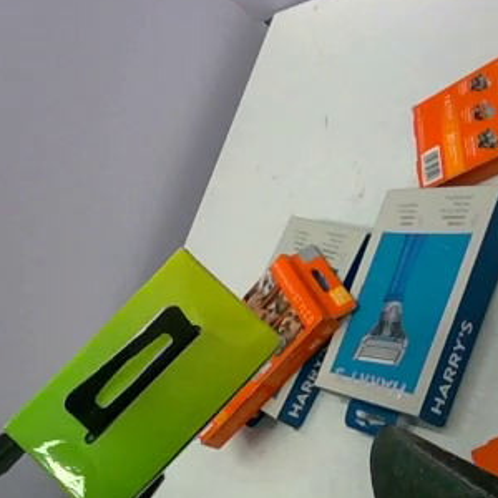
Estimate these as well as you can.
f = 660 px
[request] Does the box located at 429,273 have a width below 200 mm?
[reply] yes
[request] camera fixed. does the box located at 429,273 move left or right to get centred horizontally?
[reply] left
